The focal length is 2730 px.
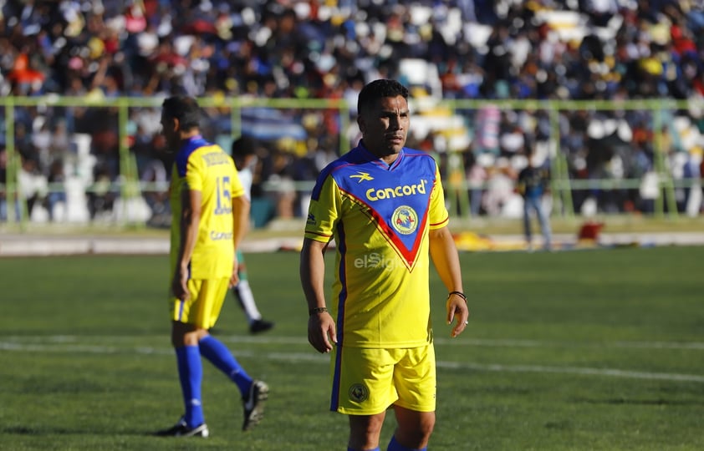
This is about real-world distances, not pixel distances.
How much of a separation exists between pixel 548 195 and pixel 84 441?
55915 millimetres

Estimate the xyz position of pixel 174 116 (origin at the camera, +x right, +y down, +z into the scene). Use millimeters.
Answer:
(-1134, -697, 17453)

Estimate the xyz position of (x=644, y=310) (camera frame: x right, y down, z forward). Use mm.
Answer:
(3621, 1052, 33875)

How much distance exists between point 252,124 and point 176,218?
50.0 m

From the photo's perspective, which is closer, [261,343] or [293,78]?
[261,343]

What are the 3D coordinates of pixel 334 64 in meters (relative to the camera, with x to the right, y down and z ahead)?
(-0.47, -4.38, 74.44)

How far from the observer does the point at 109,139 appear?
65.3 meters

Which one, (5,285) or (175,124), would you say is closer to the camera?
(175,124)

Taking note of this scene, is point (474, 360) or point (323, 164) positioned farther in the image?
point (323, 164)

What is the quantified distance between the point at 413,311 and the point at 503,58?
67.1 meters

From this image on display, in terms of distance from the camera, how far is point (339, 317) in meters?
11.7

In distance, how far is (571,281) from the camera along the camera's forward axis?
43.2 metres

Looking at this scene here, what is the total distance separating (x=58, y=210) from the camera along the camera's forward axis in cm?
6419

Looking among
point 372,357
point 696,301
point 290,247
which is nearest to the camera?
point 372,357

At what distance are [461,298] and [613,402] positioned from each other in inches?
314

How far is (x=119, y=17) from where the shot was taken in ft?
234

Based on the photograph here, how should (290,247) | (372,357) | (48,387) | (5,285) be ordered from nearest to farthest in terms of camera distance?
(372,357), (48,387), (5,285), (290,247)

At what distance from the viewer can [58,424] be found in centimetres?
1816

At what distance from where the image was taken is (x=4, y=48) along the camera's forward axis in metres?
66.4

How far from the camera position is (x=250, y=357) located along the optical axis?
25531 millimetres

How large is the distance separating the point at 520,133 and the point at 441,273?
60.2 m

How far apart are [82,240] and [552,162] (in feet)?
53.4

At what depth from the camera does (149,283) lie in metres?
43.5
